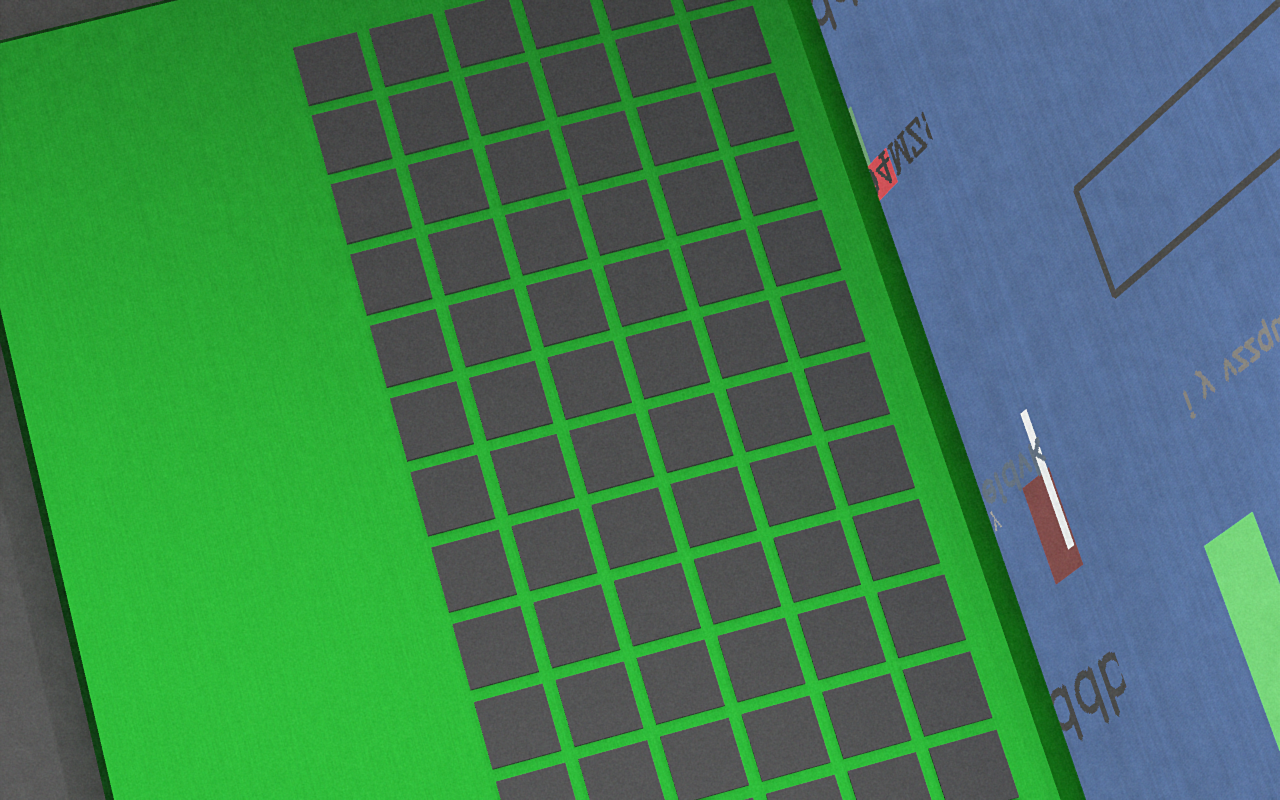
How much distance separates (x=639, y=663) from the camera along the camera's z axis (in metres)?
0.718

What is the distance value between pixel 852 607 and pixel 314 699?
123mm

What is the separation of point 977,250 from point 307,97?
0.169 metres

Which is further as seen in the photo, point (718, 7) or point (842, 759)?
point (718, 7)

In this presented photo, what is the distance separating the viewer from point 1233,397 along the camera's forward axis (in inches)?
25.50

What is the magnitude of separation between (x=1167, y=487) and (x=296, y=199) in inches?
8.80

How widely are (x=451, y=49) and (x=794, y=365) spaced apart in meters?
0.116

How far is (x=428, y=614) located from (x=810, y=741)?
0.091 m

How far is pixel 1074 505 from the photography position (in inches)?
27.40

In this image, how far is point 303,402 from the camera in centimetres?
74.1

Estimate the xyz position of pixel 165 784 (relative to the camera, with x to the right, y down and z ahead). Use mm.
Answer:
(-105, 85, 708)

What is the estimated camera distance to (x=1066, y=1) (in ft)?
2.249

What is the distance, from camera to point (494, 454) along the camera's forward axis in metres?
0.736

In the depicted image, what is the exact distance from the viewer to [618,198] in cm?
76.0

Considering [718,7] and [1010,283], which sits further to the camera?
[718,7]

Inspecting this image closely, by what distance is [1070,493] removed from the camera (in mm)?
697

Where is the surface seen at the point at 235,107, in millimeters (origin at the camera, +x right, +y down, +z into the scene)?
(-98, -71, 769)

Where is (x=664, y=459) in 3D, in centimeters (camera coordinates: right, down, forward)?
(0.6, 1.4, 73.6)

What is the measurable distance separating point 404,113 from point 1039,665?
0.664 feet

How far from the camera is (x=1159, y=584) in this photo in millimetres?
673
